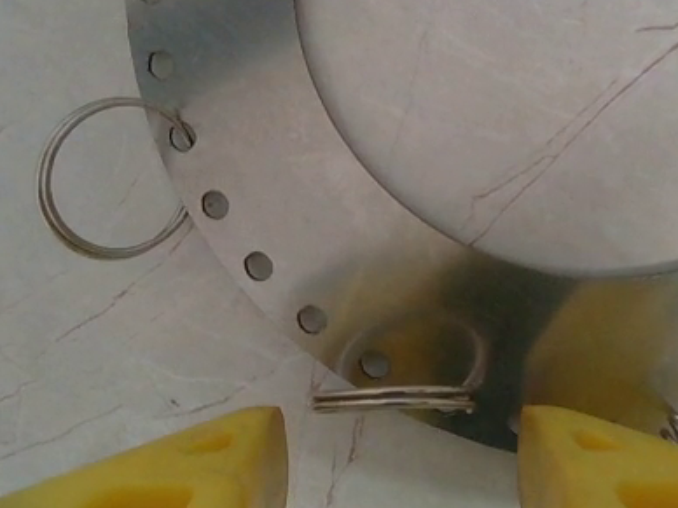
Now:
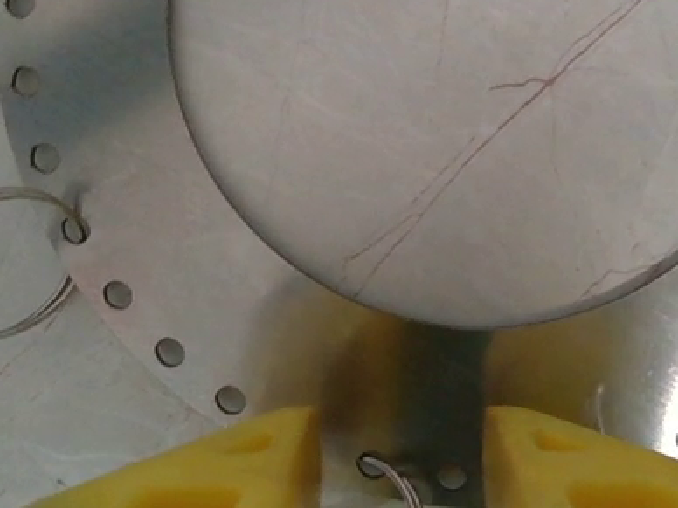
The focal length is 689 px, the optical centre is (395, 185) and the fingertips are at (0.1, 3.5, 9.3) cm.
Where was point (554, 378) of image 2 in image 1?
[641, 338]
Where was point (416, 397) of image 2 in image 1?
[502, 341]
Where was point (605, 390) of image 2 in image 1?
out of view
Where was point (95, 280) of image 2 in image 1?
[195, 187]
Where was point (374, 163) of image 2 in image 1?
[504, 100]
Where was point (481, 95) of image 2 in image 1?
[627, 37]
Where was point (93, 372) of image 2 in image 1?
[214, 297]
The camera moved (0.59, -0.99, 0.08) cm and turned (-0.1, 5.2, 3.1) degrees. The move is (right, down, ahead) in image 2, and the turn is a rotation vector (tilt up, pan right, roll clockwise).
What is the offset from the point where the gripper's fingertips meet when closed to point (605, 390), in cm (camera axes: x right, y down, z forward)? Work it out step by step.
Same point in image 1: out of view, so can't triangulate
Estimated depth ~ 9.6 cm
Right of the camera = (x - centre x) * depth / focal length = (605 - 395) * 9.6 / 689 = 2.9 cm
Down from the camera = (y - centre y) * depth / focal length = (390 - 185) * 9.6 / 689 = 2.9 cm
Offset = (right, down, depth) - fingertips = (2.9, 2.9, 9.6) - (0.1, 3.5, 9.3) = (2.8, -0.6, 0.3) cm
Between the fingers? maybe
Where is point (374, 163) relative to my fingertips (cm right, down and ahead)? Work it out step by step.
Same point in image 1: (504, 100)
Lens distortion: small
Corrected for the turn = (504, 100) rotated by (0.1, -5.2, -3.1) degrees = (436, 96)
Shift in y = 96 - 163 = -67 px
Pixels from centre = 96 - 185 = -89 px
Depth = (focal length * move down - pixels from centre * move ahead) / shift = (689 * (-0.99) - (-89) * 0.08) / (-67) = (-682.11 - (-7.12)) / (-67) = -674.99 / (-67) = 10.1 cm
Right of the camera = (x - centre x) * depth / focal length = (374 - 395) * 10.1 / 689 = -0.3 cm
Down from the camera = (y - centre y) * depth / focal length = (163 - 185) * 10.1 / 689 = -0.3 cm
Offset = (right, down, depth) - fingertips = (-0.3, -0.3, 10.1) - (0.1, 3.5, 9.3) = (-0.4, -3.8, 0.8) cm
Between the fingers? no
